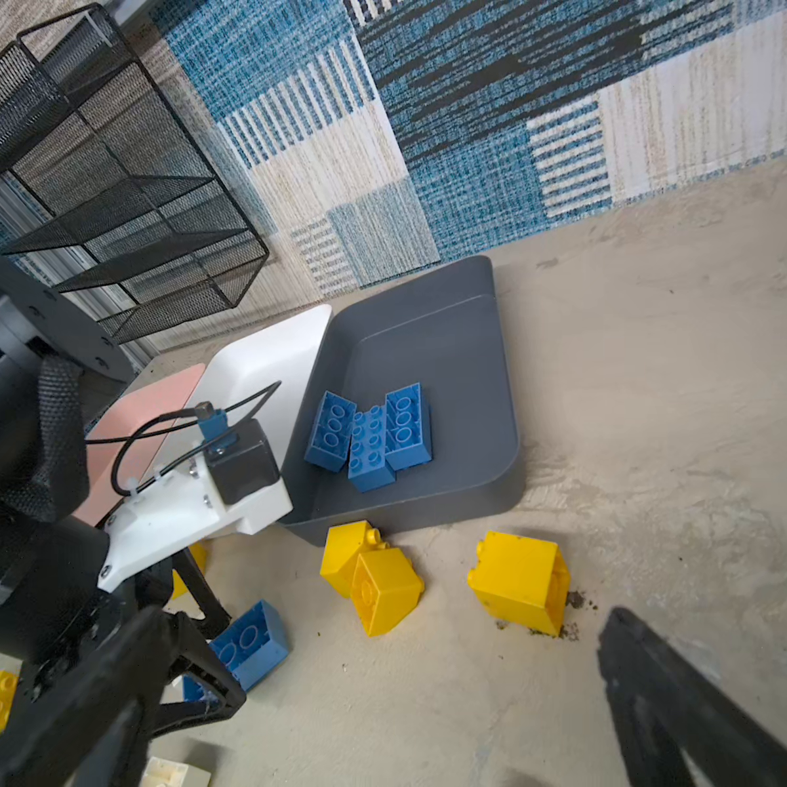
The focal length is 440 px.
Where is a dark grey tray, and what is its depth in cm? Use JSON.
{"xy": [422, 334], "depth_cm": 46.6}
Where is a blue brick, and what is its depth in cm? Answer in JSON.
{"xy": [334, 416], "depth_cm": 38.9}
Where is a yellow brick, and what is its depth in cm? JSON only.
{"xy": [387, 580], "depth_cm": 25.8}
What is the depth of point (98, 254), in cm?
75.0
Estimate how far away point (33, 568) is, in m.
0.185
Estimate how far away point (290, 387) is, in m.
0.520
